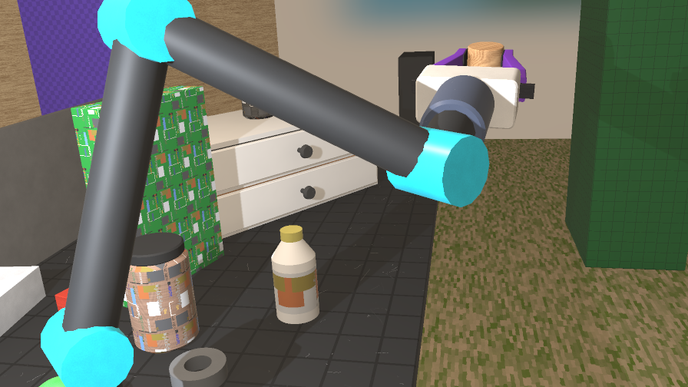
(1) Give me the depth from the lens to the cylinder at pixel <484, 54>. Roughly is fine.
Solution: Roughly 723 millimeters.
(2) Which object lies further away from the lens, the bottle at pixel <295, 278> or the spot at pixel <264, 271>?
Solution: The spot at pixel <264, 271>.
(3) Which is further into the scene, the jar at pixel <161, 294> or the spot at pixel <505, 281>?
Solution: The spot at pixel <505, 281>.
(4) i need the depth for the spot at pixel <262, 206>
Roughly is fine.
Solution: Roughly 1137 millimeters.
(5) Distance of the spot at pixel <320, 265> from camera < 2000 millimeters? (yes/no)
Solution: Yes.
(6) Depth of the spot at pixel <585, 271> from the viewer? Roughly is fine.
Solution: Roughly 2600 millimeters.
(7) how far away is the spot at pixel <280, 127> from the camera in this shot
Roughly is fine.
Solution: Roughly 1163 millimeters.
